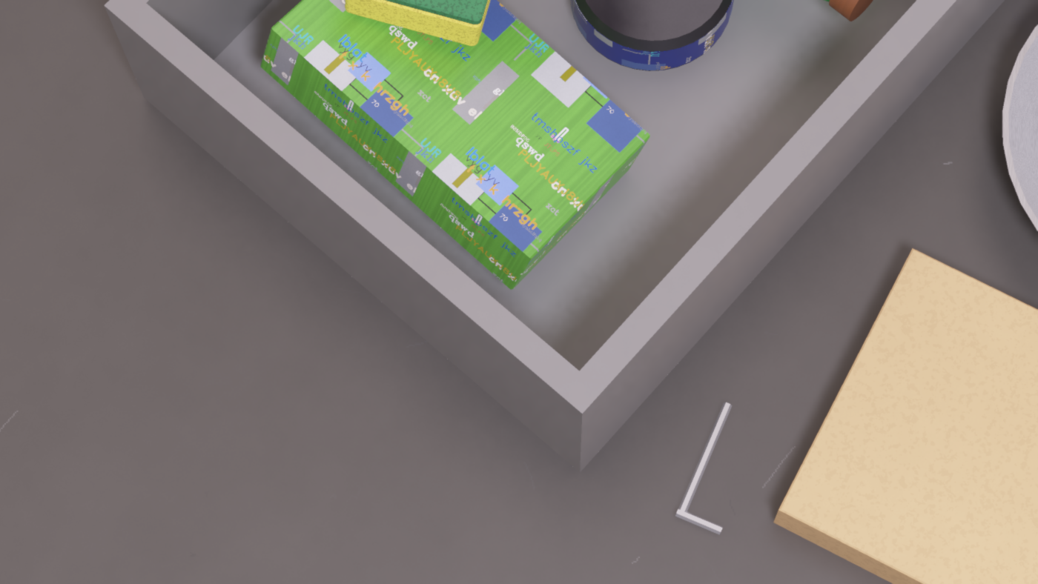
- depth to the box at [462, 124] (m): 1.23
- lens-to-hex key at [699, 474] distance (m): 1.24
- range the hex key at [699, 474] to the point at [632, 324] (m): 0.13
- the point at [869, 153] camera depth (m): 1.30
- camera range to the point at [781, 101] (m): 1.30
